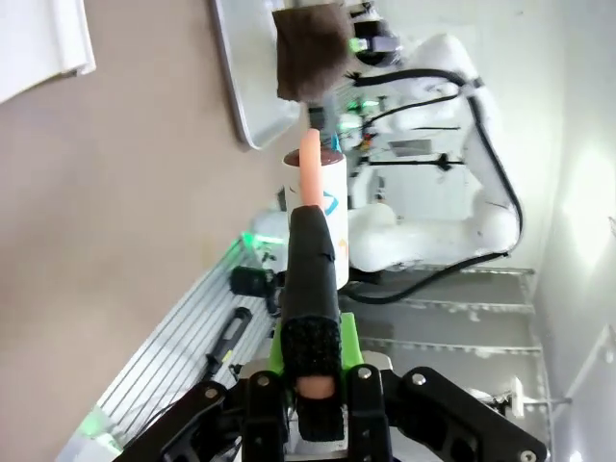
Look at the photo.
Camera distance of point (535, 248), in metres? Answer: 3.703 m.
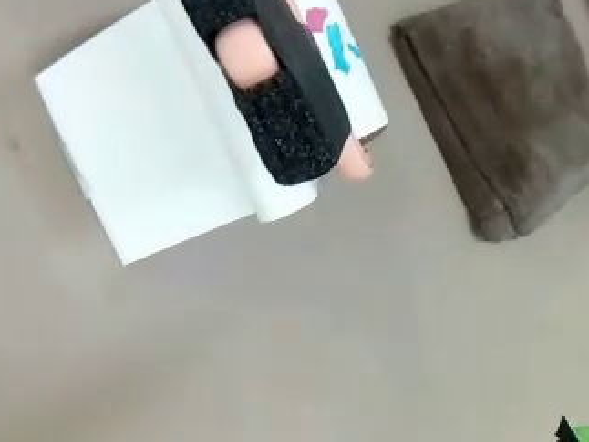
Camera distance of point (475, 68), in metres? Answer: 0.424 m.
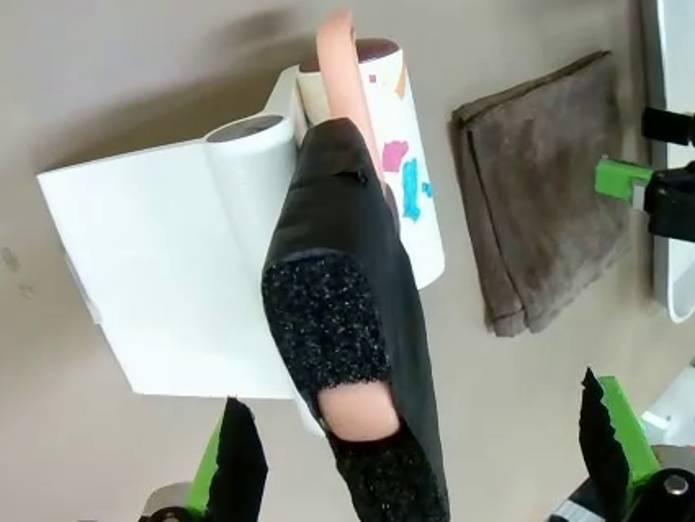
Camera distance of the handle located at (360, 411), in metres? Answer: 0.119 m.
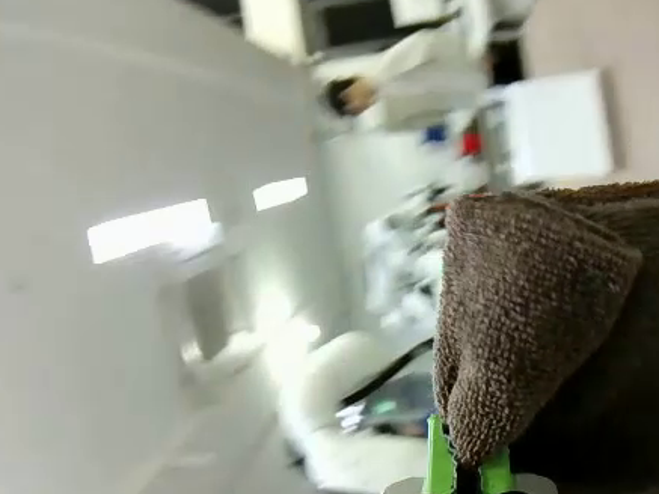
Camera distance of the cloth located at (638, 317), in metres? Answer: 0.105 m.
